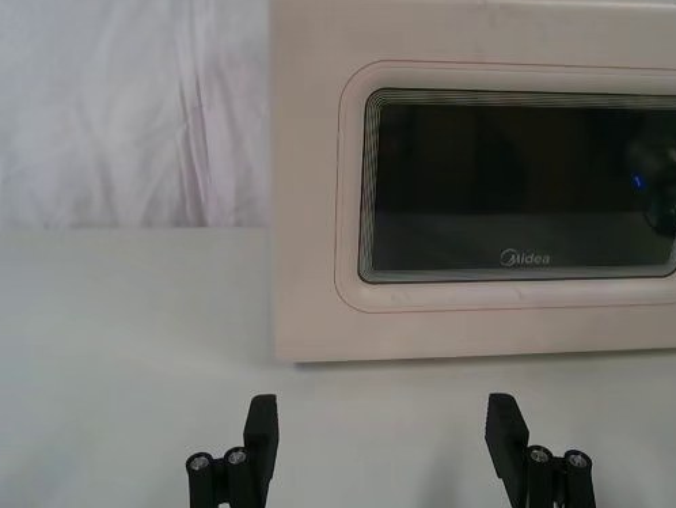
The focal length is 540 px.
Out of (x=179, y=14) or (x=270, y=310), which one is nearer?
(x=270, y=310)

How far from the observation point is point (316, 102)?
29.1cm

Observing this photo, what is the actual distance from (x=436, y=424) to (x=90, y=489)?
0.675 ft

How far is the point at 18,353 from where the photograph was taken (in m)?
0.414

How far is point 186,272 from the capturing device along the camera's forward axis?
53.1cm

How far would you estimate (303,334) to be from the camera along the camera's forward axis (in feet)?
1.178

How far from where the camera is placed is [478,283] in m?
0.363

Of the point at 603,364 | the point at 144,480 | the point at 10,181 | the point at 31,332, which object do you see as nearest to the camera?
the point at 144,480

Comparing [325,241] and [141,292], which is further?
[141,292]

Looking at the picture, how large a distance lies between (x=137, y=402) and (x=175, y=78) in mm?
398

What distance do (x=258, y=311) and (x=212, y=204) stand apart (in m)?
0.253

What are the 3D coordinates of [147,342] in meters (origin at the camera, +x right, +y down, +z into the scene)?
(-0.149, 0.069, 0.428)

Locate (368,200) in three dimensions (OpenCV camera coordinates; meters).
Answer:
(0.019, -0.033, 0.324)

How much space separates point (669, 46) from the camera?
29.8cm

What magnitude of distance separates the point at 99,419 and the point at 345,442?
160 millimetres

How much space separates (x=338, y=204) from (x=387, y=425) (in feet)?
0.473

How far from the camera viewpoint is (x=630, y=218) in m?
0.354

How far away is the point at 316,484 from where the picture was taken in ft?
1.003

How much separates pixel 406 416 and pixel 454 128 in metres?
0.185

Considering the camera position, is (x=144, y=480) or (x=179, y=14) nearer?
(x=144, y=480)

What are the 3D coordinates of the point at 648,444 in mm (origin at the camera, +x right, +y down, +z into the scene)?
(191, 118, 329)

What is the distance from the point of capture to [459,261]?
0.355m

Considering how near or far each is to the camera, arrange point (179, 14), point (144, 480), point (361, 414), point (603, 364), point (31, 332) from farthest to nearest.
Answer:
point (179, 14) → point (31, 332) → point (603, 364) → point (361, 414) → point (144, 480)
